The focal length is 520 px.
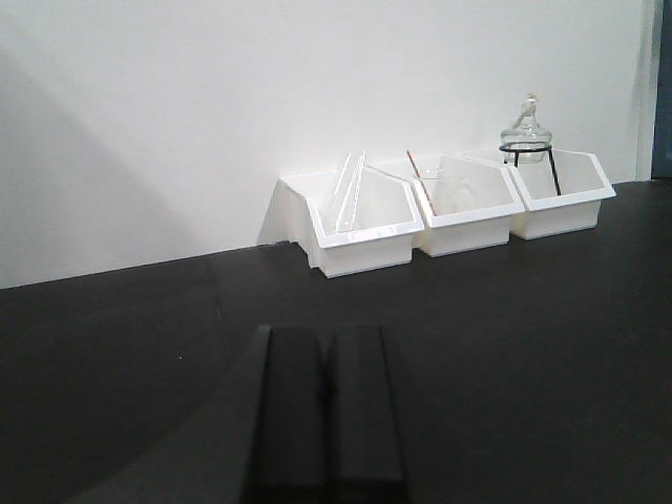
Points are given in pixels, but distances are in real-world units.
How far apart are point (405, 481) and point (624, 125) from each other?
1.18 m

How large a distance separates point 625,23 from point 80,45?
965 millimetres

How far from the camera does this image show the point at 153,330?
0.60m

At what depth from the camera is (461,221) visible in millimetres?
725

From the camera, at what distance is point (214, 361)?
1.710 ft

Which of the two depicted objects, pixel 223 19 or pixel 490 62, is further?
pixel 490 62

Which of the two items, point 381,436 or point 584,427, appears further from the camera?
point 584,427

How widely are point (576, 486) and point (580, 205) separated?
55.3 centimetres

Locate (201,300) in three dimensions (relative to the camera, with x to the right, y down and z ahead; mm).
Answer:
(-160, 94, 671)

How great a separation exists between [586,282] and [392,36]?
500mm

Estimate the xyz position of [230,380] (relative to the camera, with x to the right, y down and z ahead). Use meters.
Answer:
(-0.017, 0.028, 0.094)

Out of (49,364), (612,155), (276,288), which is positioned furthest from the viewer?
(612,155)

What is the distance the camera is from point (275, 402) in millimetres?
89

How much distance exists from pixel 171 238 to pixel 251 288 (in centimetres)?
21.5

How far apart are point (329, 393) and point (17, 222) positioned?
81.5cm

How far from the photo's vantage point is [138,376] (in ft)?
1.67

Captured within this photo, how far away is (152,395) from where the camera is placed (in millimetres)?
472

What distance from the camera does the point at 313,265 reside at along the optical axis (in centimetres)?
75.6

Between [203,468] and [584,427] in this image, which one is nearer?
[203,468]

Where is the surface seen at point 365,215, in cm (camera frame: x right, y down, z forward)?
(6.8, -2.1, 85.7)

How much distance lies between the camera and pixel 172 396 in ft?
1.53

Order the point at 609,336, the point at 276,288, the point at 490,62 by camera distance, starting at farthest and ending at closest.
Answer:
the point at 490,62
the point at 276,288
the point at 609,336

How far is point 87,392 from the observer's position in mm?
487
